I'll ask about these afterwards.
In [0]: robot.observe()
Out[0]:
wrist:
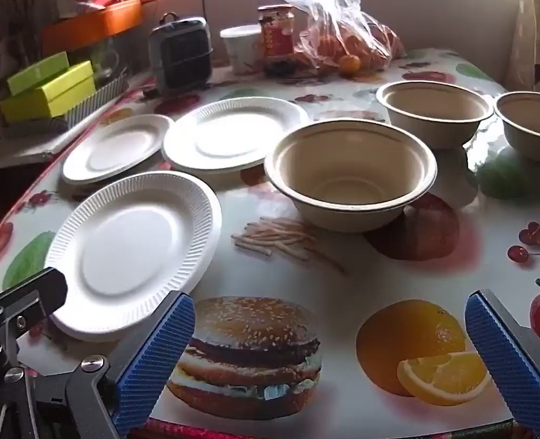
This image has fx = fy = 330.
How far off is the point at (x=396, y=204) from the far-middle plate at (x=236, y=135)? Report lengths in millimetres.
242 millimeters
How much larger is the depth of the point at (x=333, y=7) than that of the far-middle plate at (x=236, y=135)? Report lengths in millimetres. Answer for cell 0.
147 millimeters
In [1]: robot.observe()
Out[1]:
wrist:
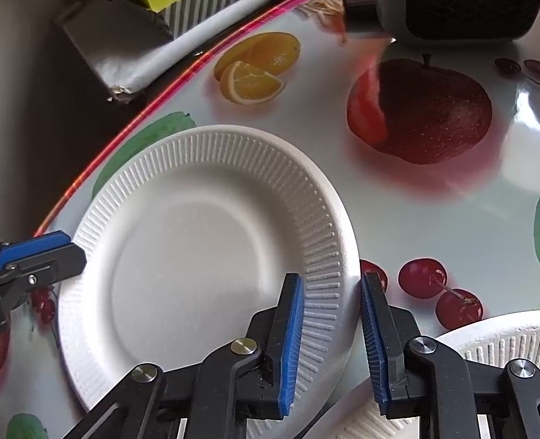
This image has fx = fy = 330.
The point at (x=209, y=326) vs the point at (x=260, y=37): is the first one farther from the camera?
No
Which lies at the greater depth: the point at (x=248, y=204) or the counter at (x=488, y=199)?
The point at (x=248, y=204)
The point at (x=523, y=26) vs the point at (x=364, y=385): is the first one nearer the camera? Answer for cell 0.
No
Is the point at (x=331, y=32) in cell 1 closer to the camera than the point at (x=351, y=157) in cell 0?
Yes
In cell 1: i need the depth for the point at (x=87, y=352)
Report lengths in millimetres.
148 millimeters
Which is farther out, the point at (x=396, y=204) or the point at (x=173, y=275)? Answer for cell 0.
The point at (x=173, y=275)
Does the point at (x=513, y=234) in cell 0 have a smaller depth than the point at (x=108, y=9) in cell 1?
Yes
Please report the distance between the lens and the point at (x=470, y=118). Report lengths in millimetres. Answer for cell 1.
145 millimeters
